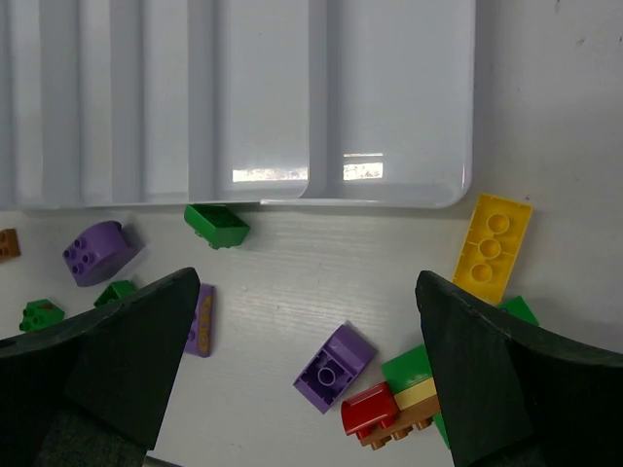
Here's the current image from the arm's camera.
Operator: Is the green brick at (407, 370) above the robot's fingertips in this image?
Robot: No.
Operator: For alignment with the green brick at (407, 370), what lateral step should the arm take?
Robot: To be in line with the green brick at (407, 370), the fingertips should slide 2.4 inches to the right.
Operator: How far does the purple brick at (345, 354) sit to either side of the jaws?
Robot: The lateral shift required before the jaws line up with the purple brick at (345, 354) is 0.9 inches to the right.
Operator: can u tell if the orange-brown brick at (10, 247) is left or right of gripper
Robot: Measured against the claw, the orange-brown brick at (10, 247) lies left.
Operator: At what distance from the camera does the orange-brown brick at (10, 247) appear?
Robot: The distance from the camera to the orange-brown brick at (10, 247) is 16.2 inches.
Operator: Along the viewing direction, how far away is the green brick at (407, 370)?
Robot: The green brick at (407, 370) has a depth from the camera of 9.4 inches.
